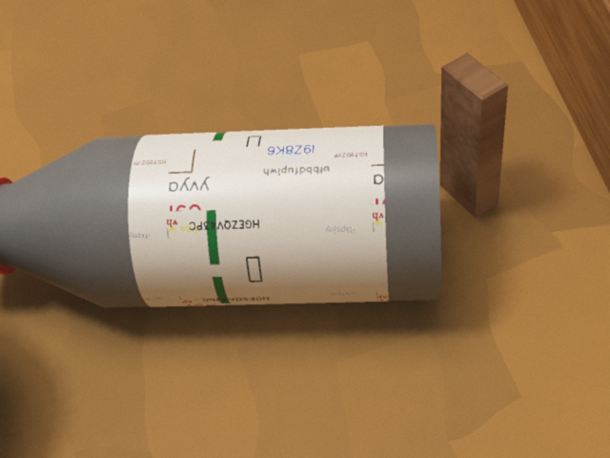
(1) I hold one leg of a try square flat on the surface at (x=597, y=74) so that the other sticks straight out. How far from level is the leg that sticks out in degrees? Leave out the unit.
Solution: 0
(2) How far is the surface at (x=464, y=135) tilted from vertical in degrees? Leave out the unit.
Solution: 0
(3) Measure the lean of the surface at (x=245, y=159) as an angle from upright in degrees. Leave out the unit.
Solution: 88
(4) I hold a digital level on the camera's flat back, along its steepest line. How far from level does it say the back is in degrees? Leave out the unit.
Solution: 40
